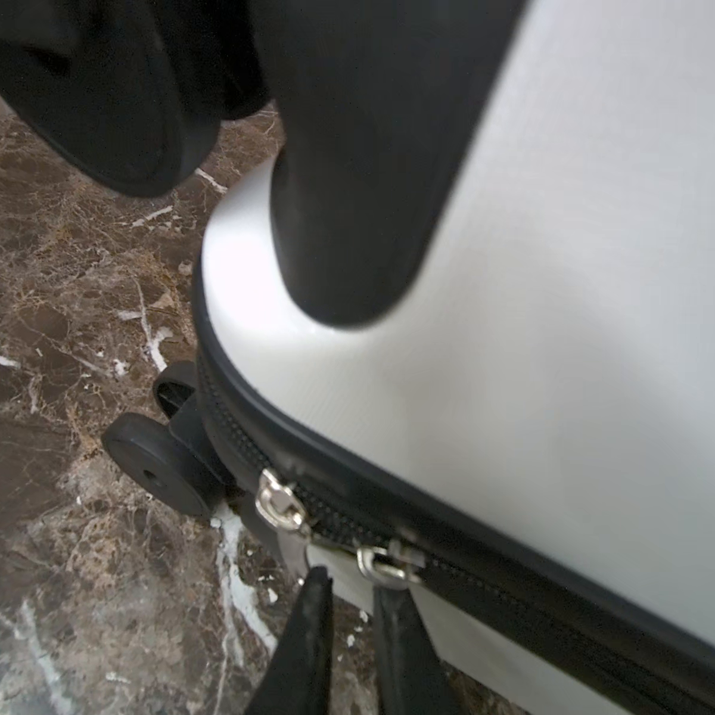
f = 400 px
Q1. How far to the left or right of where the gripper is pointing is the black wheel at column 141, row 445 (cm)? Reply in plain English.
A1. The side-to-side move that centers the gripper on the black wheel at column 141, row 445 is 9.0 cm to the left.

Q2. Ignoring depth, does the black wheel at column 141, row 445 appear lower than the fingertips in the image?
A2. No.

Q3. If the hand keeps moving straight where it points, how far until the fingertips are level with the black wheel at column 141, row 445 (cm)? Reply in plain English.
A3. Only counting the approach direction, the black wheel at column 141, row 445 is forward of the fingertip plane by 7.2 cm.

